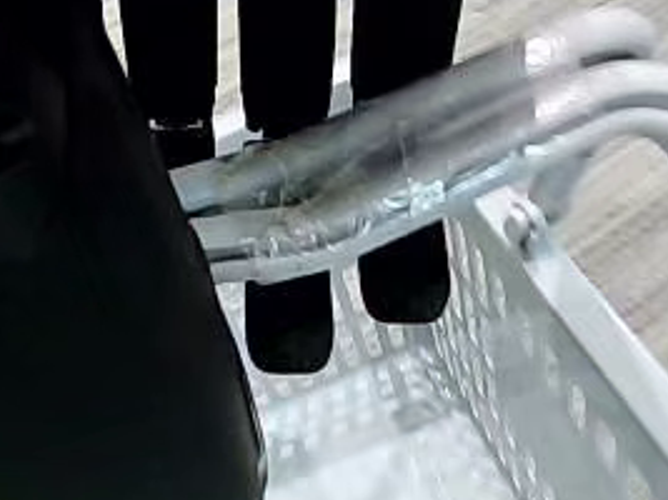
Prompt: Depth estimate for the surface at <228, 483>, please. Report lengths in inches. No need to be exact. Don't use digits.
Response: Three inches

Prompt: Tell me the distance between the camera and the surface at <23, 203>. Report lengths in inches. No need to be exact. Don't use digits.
Response: Two inches

Prompt: Which is closer to the camera if you compare the surface at <559, 98> and the surface at <213, 381>?
Response: The surface at <213, 381>

Prompt: Tell which is farther away: the surface at <3, 453> or the surface at <381, 303>.
Response: The surface at <381, 303>

Prompt: From this vantage point, how far off is the surface at <501, 78> (inches)? No need to be exact. Don't use digits.
Response: Four inches

